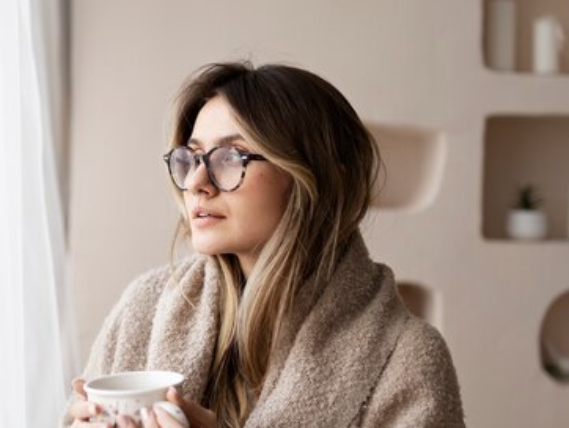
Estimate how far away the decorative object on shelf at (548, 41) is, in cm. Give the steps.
Opposite edges: (549, 15), (548, 75)
Real span ≈ 14.9 cm
Span in pixels = √((549 − 548)² + (75 − 15)²) = 60 px
Focal length ≈ 960 px
Distance = focal length × real span ÷ span in pixels = 960 × 14.9 ÷ 60 = 238.4 cm
